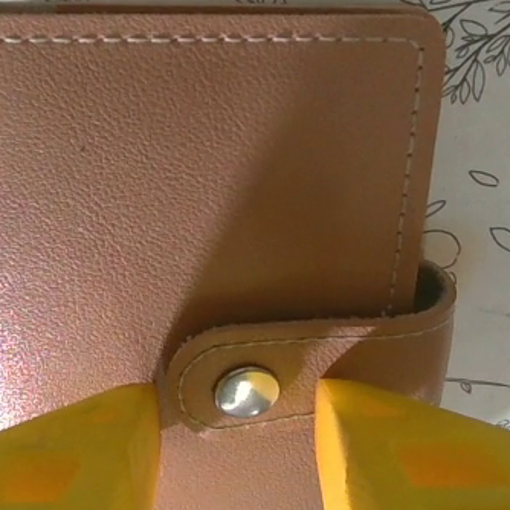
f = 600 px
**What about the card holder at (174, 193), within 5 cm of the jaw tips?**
yes

